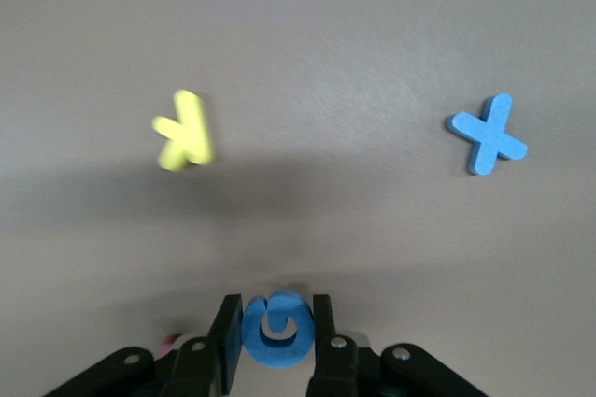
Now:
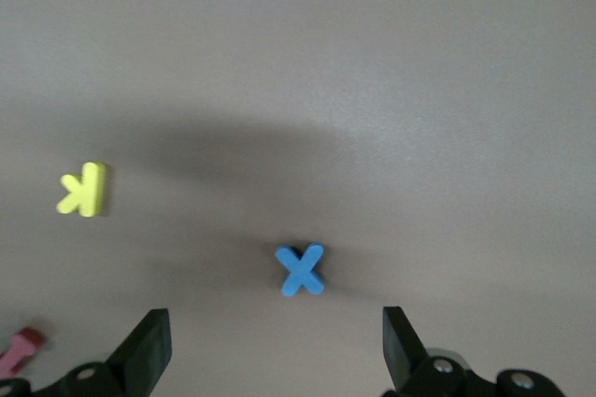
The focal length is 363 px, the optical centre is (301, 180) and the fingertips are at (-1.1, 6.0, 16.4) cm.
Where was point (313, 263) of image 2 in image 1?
[504, 119]
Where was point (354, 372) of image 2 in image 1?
out of view
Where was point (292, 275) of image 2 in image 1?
[483, 144]
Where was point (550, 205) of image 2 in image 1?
out of view
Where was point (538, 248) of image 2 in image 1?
out of view
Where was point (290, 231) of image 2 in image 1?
[457, 89]
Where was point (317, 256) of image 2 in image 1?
[506, 108]
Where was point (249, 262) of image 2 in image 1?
[416, 151]
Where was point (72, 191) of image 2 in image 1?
[171, 137]
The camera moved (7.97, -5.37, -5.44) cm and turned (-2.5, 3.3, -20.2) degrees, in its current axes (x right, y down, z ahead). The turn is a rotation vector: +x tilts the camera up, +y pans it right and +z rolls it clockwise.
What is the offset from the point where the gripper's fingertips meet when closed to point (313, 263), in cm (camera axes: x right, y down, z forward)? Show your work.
Same point in image 1: (504, 119)
Lens distortion: small
Corrected for the turn = (504, 119) rotated by (2.5, -3.3, 20.2) degrees = (489, 174)
Disparity in x = 489 - 313 = 176 px
Pixels from centre = 489 - 301 = 188 px
Depth = (focal length × move right - pixels from centre × move ahead) / disparity = (363 × 7.97 - 188 × (-5.44)) / 176 = (2893.11 - (-1022.72)) / 176 = 3915.83 / 176 = 22.2 cm
Right of the camera = (x - centre x) × depth / focal length = (313 - 301) × 22.2 / 363 = 0.7 cm
Down from the camera = (y - centre y) × depth / focal length = (263 - 180) × 22.2 / 363 = 5.1 cm
Offset = (right, down, depth) - fingertips = (0.7, 5.1, 22.2) - (-1.1, 6.0, 16.4) = (1.8, -0.9, 5.8) cm
If I closed now, would that point be between the fingertips? no
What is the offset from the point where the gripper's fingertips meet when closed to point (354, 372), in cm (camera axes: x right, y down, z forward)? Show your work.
Same point in image 1: out of view, so can't triangulate
Depth ≈ 23.6 cm
Right of the camera = (x - centre x) × depth / focal length = (354 - 301) × 23.6 / 363 = 3.4 cm
Down from the camera = (y - centre y) × depth / focal length = (372 - 180) × 23.6 / 363 = 12.5 cm
Offset = (right, down, depth) - fingertips = (3.4, 12.5, 23.6) - (-1.1, 6.0, 16.4) = (4.5, 6.5, 7.2) cm
If I closed now, would that point be between the fingertips? no
